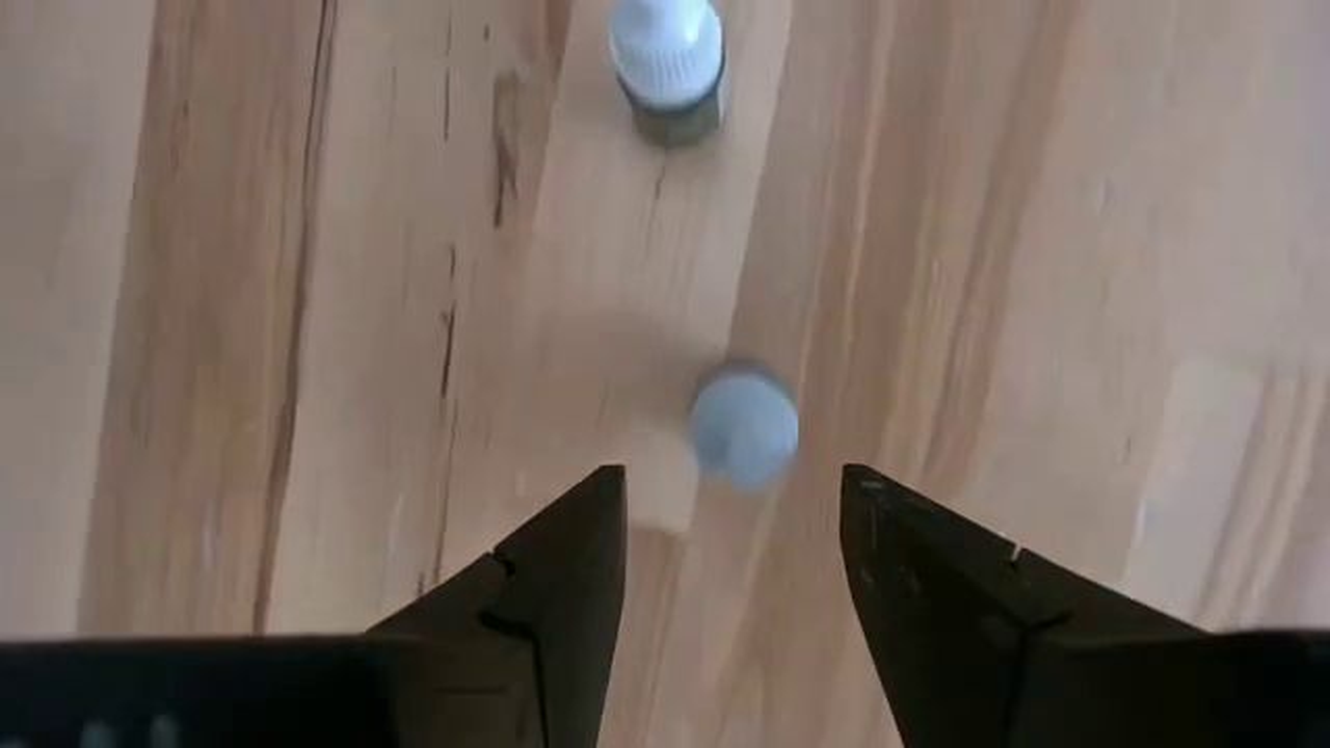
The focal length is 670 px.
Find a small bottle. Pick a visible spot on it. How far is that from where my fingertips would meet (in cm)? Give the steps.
Where the fingertips would meet: at (738, 491), depth ~ 10.9 cm
Small bottle: at (668, 38), depth ~ 9.7 cm
Ahead = object depth - fingertip depth = 9.7 - 10.9 = -1.2 cm
Right of the fingertips ~ -1.1 cm
Down from the fingertips ~ -6.7 cm
Distance = sqrt(ahead**2 + right**2 + down**2) = sqrt((-1.2)**2 + (-1.1)**2 + (-6.7)**2) = 6.9 cm
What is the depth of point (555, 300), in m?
0.141
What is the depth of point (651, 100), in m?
0.111
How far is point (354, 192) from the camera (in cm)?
14.2
